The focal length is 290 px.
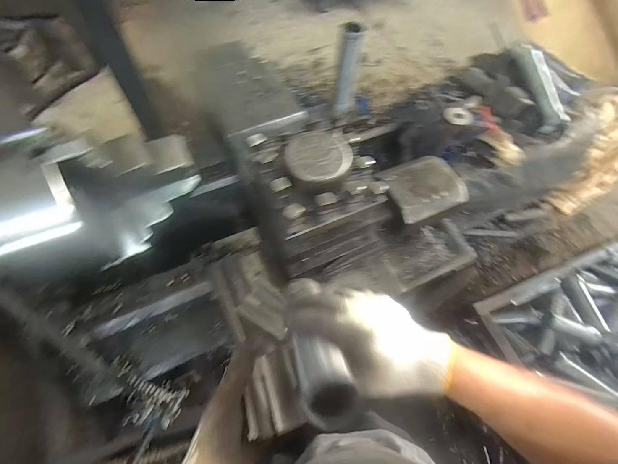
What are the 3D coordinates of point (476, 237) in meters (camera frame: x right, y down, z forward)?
(0.539, 0.017, 0.932)

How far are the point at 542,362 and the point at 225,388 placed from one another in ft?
3.033

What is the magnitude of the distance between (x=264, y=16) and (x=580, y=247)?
264.0cm

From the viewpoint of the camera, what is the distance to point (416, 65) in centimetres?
201.9

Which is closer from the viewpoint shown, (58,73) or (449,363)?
(449,363)

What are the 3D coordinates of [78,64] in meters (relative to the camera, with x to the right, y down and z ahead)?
(-1.452, -1.056, 1.825)

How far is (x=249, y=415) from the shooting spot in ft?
1.023

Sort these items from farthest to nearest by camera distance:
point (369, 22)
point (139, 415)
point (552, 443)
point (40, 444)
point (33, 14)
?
1. point (369, 22)
2. point (33, 14)
3. point (139, 415)
4. point (40, 444)
5. point (552, 443)

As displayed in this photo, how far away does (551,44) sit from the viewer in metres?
1.072

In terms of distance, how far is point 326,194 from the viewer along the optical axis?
356 millimetres

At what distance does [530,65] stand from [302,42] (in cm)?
189.1

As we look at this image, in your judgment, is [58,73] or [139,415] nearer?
[139,415]

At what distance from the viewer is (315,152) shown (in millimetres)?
381

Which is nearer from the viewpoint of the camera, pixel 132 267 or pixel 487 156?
pixel 132 267

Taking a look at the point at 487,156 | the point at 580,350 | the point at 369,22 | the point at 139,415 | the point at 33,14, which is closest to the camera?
the point at 139,415

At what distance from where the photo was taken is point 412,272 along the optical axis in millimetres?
546

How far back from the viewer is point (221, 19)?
2125 millimetres

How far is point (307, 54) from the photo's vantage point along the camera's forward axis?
2109mm

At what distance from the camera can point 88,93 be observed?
1687 mm

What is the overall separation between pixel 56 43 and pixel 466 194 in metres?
2.415

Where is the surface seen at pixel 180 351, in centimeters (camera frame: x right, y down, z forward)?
(-25.2, 23.4, 56.9)

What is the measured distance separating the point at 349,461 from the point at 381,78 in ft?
7.396

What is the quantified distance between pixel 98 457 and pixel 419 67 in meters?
2.568
